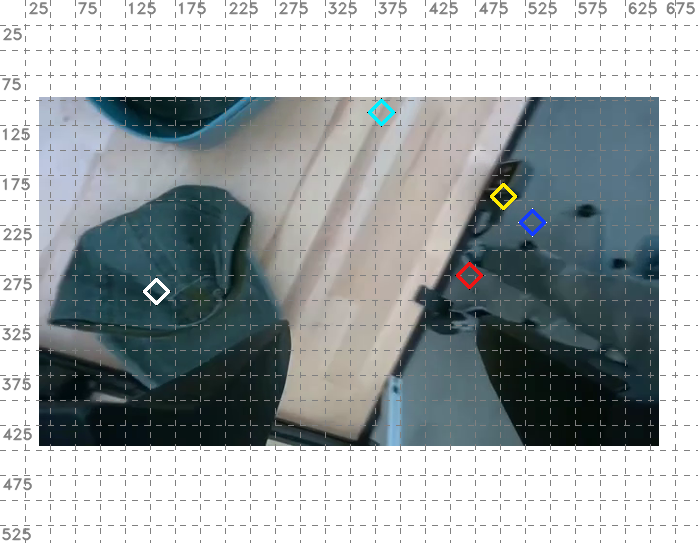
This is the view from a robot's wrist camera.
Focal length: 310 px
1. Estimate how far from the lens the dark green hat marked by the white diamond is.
323 mm
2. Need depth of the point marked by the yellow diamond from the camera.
424 mm
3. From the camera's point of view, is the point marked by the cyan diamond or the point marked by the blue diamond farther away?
The point marked by the blue diamond
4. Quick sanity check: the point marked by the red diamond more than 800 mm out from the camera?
Yep
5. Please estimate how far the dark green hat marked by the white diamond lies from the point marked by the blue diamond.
1663 mm
